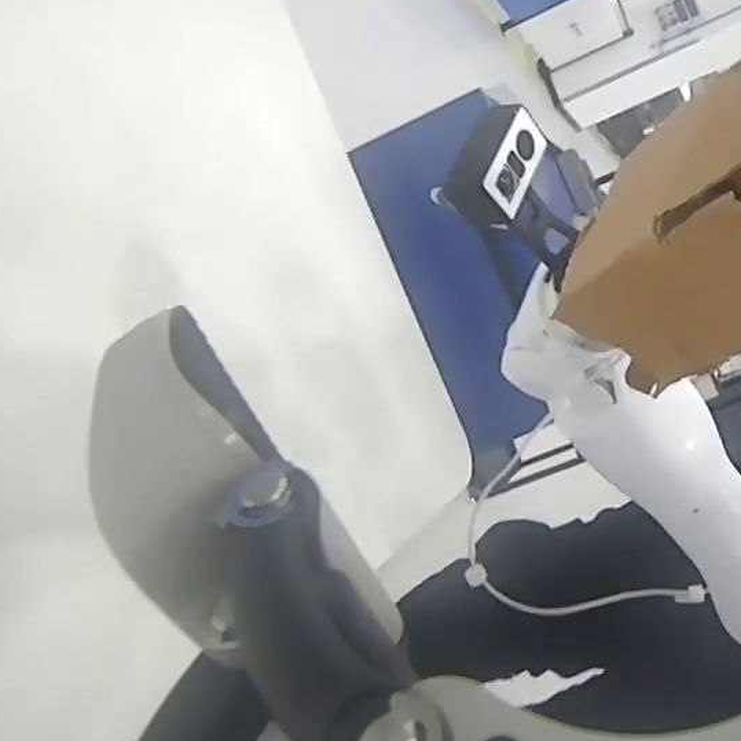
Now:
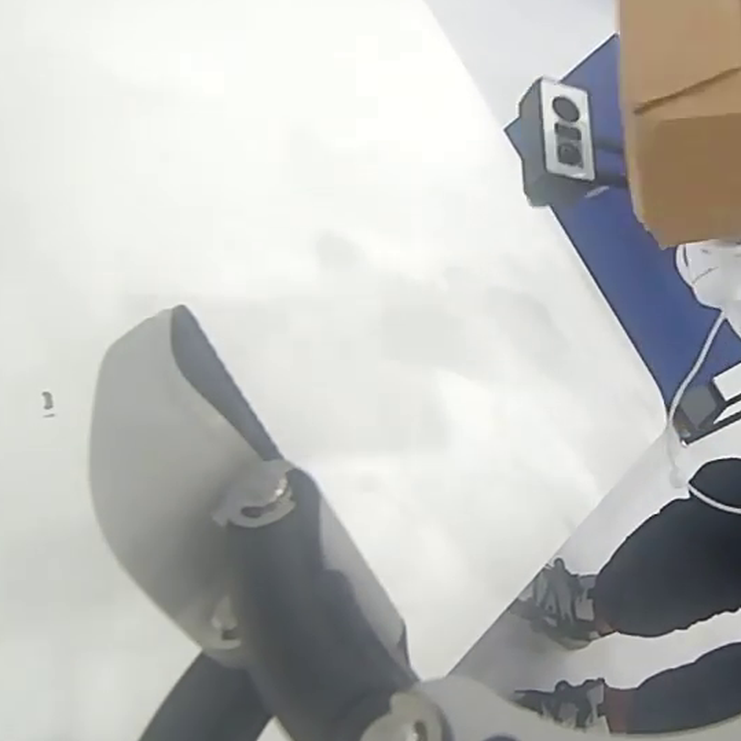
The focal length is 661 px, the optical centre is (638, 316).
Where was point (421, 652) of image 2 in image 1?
hidden
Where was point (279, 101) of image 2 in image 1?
[111, 92]
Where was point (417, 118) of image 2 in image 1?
[259, 137]
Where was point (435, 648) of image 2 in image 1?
hidden
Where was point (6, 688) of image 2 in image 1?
out of view
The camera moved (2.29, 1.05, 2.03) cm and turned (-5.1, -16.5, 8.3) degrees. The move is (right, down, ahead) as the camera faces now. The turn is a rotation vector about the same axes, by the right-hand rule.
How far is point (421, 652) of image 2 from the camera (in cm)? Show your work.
Same point in image 1: hidden, so can't triangulate
Depth by eye: about 34.9 cm
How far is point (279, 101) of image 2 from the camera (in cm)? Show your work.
Same point in image 1: (111, 92)
Lens distortion: too large to triangulate
Depth by eye: about 47.4 cm
